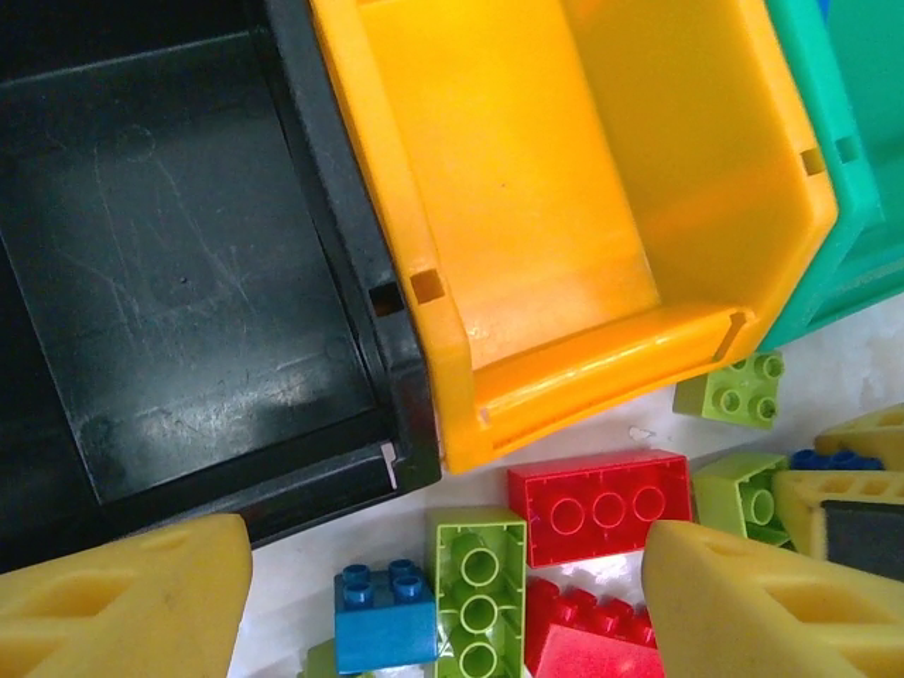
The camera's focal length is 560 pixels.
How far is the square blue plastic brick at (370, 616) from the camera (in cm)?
17.4
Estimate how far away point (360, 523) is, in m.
0.203
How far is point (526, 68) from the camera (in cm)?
21.7
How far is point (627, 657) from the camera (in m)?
0.189
